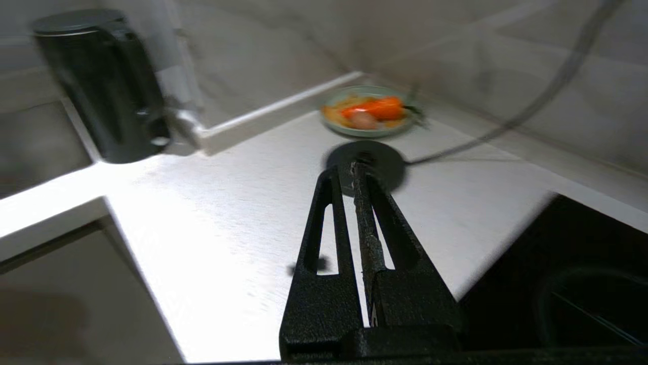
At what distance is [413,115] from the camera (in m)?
0.663

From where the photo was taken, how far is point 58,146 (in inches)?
25.03

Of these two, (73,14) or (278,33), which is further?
(278,33)

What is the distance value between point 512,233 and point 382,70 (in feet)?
1.262

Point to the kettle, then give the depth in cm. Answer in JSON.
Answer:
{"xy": [103, 83], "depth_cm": 50.6}

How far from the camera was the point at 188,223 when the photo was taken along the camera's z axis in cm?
47.8

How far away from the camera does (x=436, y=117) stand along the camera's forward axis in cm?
64.7

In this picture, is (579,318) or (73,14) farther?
(73,14)

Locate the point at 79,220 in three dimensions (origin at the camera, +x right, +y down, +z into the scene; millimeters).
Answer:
(-396, 54, 523)

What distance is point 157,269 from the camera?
420mm

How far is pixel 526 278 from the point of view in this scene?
15.46 inches

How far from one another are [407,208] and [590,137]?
14.50 inches

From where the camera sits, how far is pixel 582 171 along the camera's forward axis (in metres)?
0.523

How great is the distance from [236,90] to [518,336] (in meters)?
0.578

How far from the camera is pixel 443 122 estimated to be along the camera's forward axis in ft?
2.113

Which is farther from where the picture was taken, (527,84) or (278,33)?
(278,33)

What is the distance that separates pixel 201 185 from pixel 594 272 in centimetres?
56.5

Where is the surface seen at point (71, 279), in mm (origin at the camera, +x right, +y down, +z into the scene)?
(-394, 144, 503)
